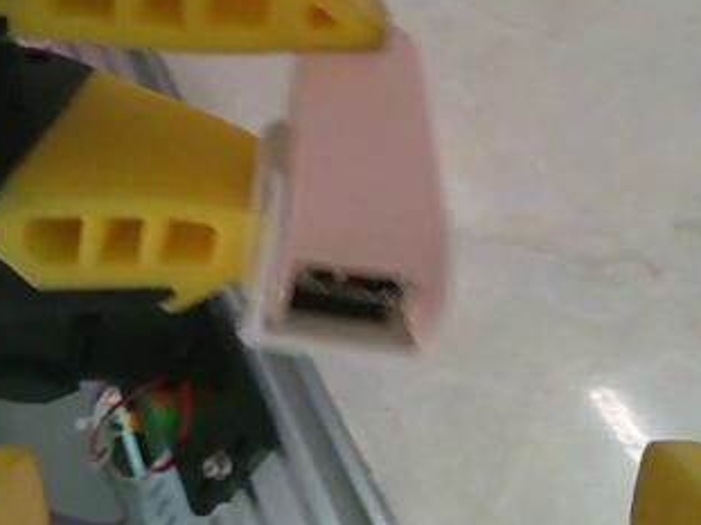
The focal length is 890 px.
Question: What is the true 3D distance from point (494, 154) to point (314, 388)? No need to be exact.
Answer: 14 centimeters

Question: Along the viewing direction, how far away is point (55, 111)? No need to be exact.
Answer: 17 centimeters

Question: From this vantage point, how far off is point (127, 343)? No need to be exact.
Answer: 45 centimeters

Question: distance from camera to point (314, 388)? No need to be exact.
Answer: 42 centimeters

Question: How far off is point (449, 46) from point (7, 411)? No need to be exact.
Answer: 44 centimeters

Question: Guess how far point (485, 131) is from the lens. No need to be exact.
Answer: 36 centimeters

